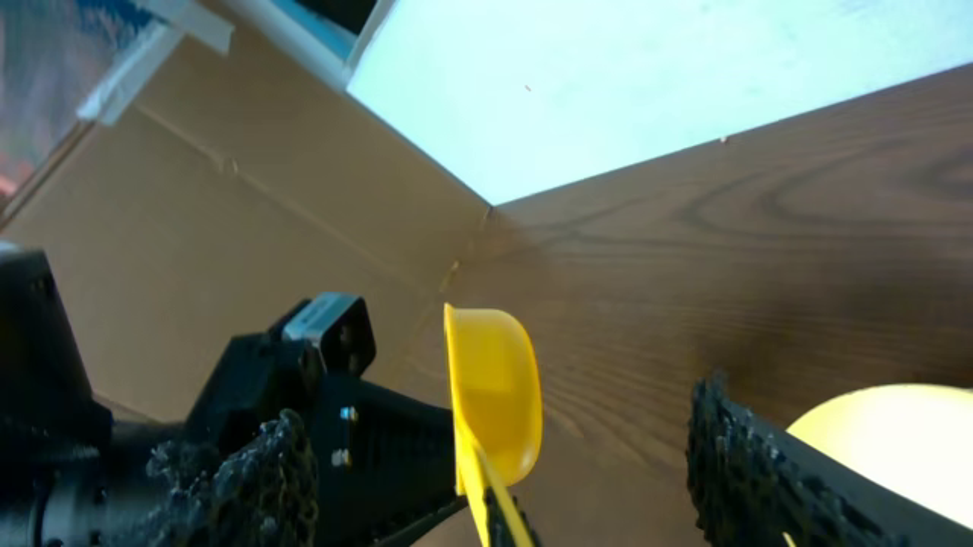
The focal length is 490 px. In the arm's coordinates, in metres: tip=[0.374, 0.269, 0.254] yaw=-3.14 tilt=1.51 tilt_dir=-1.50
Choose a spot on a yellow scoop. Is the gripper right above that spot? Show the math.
Yellow scoop: pixel (494, 382)
Where the gripper would land: below the picture
Offset right in the picture ≈ -0.017 m
Offset up in the picture ≈ 0.048 m
Picture right, in the arm's axes = (cos(yaw), sin(yaw)) = (cos(-3.14), sin(-3.14)) = (-1.000, -0.002)
Picture up, in the arm's axes = (-sin(yaw), cos(yaw)) = (0.002, -1.000)
Move = offset right × picture right + offset up × picture up = -0.017 × (-1.000, -0.002) + 0.048 × (0.002, -1.000) = (0.017, -0.048) m
Goal = tip + move = (0.374, 0.269) + (0.017, -0.048) = (0.391, 0.221) m
Length of the move = √(0.017² + (-0.048)²) = 0.051 m
Lined up (within 0.02 m)? 0.051 ≥ 0.02, so no
